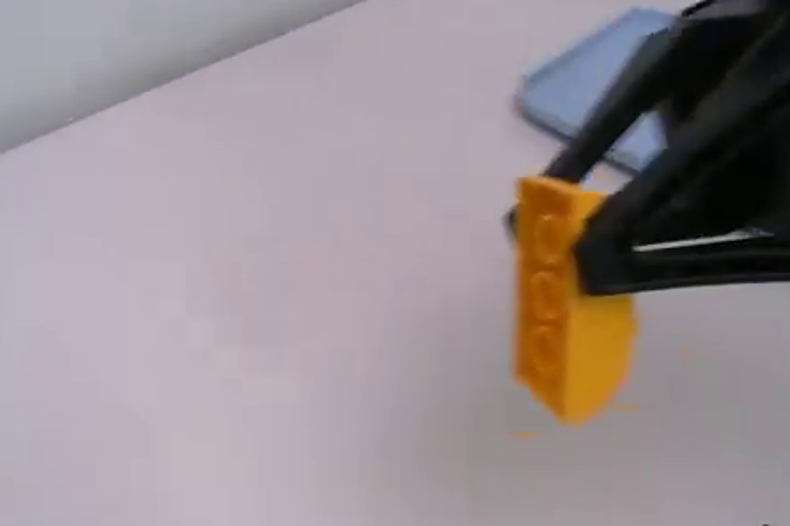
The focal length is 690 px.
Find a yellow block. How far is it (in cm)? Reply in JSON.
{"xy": [574, 335], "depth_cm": 17.9}
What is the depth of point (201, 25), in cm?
49.7
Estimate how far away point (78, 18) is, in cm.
41.6
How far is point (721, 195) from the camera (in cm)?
18.9
